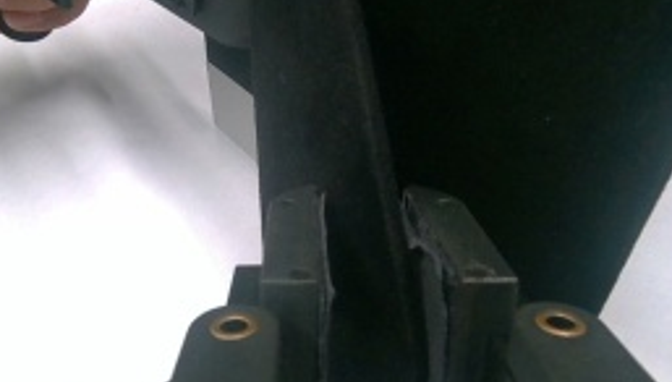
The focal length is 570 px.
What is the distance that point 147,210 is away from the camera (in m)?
0.200

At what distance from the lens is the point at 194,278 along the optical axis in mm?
177

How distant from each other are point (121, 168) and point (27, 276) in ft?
0.170

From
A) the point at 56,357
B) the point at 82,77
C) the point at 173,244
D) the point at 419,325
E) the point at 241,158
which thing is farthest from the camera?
the point at 82,77

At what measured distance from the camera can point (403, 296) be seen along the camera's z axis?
0.082 meters

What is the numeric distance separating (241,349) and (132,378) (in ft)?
0.369

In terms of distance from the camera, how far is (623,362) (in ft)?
0.202

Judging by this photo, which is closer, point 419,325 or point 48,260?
point 419,325

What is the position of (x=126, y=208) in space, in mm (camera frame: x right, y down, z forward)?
(-76, 6, 202)

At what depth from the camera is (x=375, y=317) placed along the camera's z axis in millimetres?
86

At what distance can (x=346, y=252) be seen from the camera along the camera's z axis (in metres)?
0.095

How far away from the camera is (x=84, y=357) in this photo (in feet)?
0.540

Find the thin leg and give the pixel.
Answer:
[336,142]

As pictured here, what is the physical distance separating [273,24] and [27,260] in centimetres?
12.7

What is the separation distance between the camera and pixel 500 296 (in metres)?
0.071

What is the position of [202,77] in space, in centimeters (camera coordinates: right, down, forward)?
(-5.9, -5.0, 24.7)

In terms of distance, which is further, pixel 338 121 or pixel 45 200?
pixel 45 200
